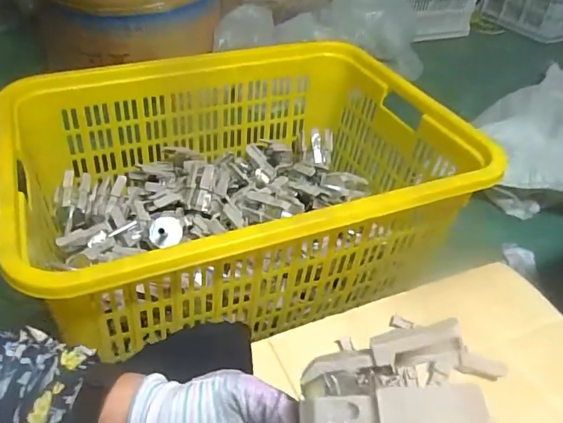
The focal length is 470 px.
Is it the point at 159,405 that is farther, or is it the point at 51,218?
the point at 51,218

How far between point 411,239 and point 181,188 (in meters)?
0.49

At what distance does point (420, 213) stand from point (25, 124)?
766mm

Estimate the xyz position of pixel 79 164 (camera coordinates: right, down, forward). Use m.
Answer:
(-0.456, -0.107, 1.021)

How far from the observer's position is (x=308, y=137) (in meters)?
1.21

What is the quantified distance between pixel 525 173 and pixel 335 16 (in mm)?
940

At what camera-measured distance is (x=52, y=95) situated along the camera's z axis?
90.8cm

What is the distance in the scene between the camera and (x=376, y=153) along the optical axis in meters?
1.14

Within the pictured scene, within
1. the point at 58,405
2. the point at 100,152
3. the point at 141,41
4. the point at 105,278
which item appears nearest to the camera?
the point at 58,405

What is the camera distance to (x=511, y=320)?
733 mm

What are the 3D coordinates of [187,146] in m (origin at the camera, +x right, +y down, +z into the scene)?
(-0.230, -0.160, 1.126)

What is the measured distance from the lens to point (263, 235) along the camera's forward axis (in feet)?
2.09

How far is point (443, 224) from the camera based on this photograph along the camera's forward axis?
886mm

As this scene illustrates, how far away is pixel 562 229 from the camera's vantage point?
1.30 m

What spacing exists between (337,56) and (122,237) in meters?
0.66

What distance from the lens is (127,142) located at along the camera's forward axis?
1.06 meters

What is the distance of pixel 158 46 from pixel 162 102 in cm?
58.7

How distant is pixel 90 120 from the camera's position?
3.233 ft

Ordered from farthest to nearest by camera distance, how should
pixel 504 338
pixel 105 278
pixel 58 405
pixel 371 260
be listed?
1. pixel 371 260
2. pixel 504 338
3. pixel 105 278
4. pixel 58 405

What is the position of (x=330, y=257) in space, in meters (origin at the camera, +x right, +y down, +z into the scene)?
(0.078, 0.075, 0.815)

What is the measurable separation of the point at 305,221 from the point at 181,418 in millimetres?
396

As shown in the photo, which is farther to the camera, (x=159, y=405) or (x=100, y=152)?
(x=100, y=152)

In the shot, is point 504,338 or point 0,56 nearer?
point 504,338
